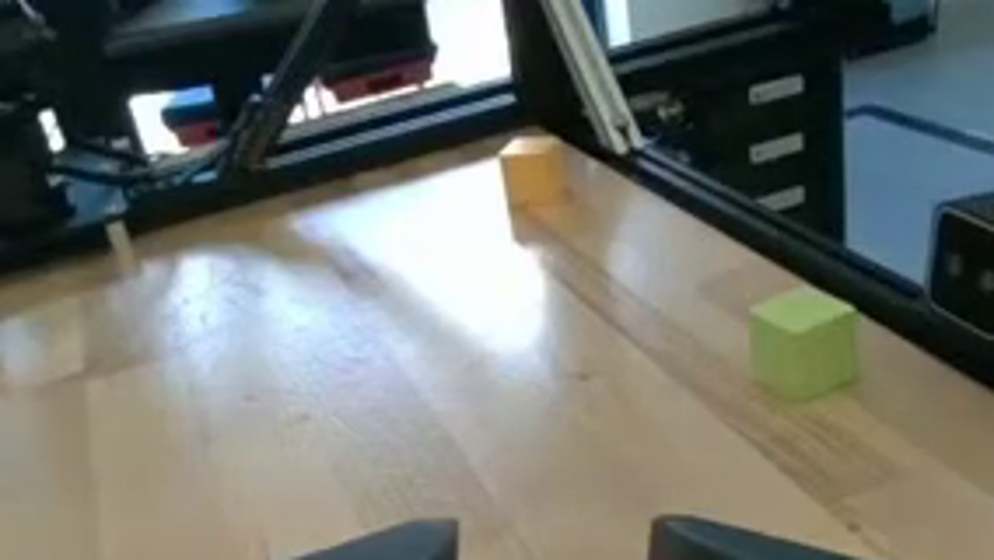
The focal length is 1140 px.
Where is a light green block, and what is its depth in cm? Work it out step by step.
Pixel: (803, 320)
Edges: (806, 288), (806, 397)
Size in pixels = 397 - 288 = 109 px
Actual size ≈ 4.3 cm
Distance from the camera = focal length * actual size / size in pixels = 1140 * 4.3 / 109 = 45.0 cm
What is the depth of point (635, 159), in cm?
70.6
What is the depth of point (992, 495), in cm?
36.4
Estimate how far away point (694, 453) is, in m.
0.42
